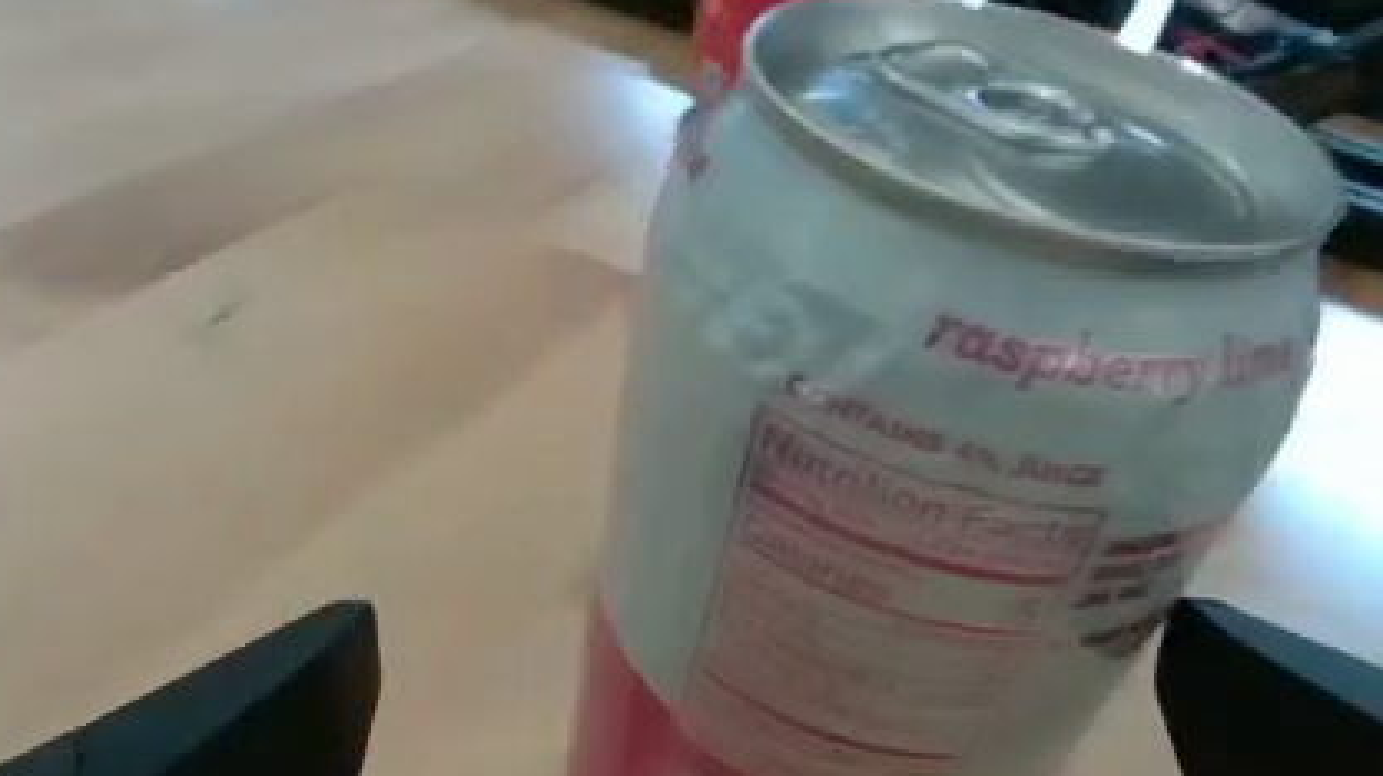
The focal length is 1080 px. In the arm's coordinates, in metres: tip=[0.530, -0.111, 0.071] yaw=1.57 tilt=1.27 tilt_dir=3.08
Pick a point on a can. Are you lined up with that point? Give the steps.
Can: pixel (970, 349)
Spot straight below the gripper: (752, 647)
Gap right in the picture ≈ 0.008 m
Gap up in the picture ≈ -0.003 m
Picture right, in the arm's axes = (cos(yaw), sin(yaw)) = (cos(1.57), sin(1.57)) = (0.001, 1.000)
Picture up, in the arm's axes = (-sin(yaw), cos(yaw)) = (-1.000, 0.001)
Move = gap right × picture right + gap up × picture up = 0.008 × (0.001, 1.000) + (-0.003) × (-1.000, 0.001) = (0.003, 0.008) m
Goal = tip + move = (0.530, -0.111) + (0.003, 0.008) = (0.533, -0.103) m
Distance to move = √(0.003² + 0.008²) = 0.009 m
Lined up (within 0.02 m)? 0.009 < 0.02, so yes
